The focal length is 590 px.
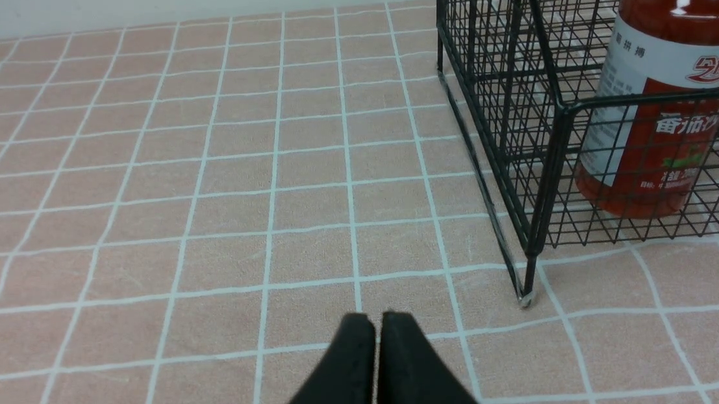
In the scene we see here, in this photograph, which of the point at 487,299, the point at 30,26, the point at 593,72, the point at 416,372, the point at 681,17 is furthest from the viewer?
the point at 30,26

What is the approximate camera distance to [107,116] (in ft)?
1.463

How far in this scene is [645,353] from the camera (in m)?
0.268

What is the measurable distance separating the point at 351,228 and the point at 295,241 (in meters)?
0.033

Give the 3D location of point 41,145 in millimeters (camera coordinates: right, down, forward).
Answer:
(-226, -40, 421)

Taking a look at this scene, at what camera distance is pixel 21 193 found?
0.381 meters

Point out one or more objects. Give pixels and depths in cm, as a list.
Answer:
- red sauce bottle [658,151]: 26.5 cm

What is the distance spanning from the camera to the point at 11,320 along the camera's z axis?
0.304m

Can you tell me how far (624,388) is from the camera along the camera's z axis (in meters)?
0.255

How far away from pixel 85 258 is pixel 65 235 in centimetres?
2.6

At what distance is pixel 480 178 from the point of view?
365 mm

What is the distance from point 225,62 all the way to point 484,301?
31.9cm

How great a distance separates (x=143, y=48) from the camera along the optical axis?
527 millimetres

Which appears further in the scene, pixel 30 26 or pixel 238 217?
pixel 30 26

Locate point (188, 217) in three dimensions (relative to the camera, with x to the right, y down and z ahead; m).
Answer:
(-0.103, 0.010, 0.355)

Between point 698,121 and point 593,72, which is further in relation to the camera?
point 593,72

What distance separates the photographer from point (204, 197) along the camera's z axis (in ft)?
1.208
